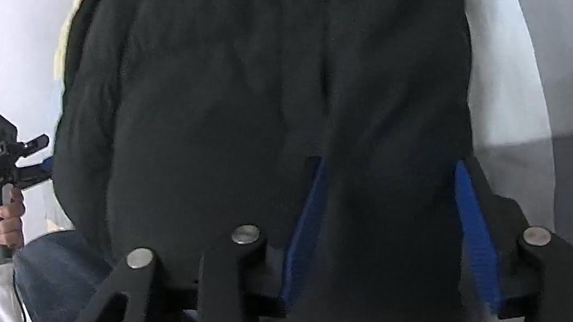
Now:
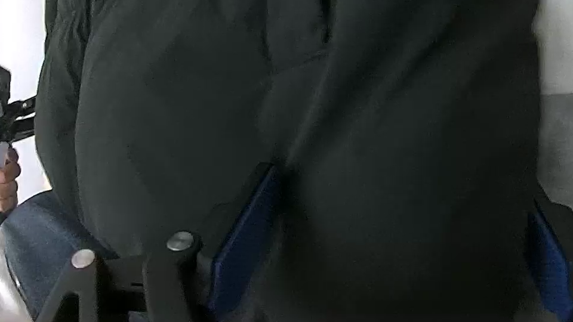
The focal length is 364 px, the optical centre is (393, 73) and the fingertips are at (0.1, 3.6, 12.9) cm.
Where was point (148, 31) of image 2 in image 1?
[186, 97]
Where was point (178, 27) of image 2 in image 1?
[214, 96]
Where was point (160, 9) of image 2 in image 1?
[192, 80]
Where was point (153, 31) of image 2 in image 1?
[190, 98]
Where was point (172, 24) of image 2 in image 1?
[208, 94]
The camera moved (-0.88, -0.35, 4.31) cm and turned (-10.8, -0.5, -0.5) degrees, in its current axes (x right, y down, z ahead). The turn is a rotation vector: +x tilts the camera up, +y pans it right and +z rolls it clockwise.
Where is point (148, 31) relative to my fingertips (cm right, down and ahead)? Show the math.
In image 1: (186, 97)
Lens distortion: too large to triangulate
Depth by eye ≈ 14.2 cm
Right of the camera ≈ -11.5 cm
Down from the camera ≈ -2.0 cm
Offset = (right, down, depth) - fingertips = (-11.5, -2.0, 14.2) - (0.1, 3.6, 12.9) = (-11.6, -5.6, 1.3) cm
Is that point where the fingertips would close? no
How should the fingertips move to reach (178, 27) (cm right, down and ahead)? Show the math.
In image 1: (214, 96)
Lens distortion: too large to triangulate
Depth by eye ≈ 13.4 cm
Right of the camera ≈ -9.1 cm
Down from the camera ≈ -2.0 cm
Offset = (right, down, depth) - fingertips = (-9.1, -2.0, 13.4) - (0.1, 3.6, 12.9) = (-9.2, -5.6, 0.5) cm
Is that point where the fingertips would close? no
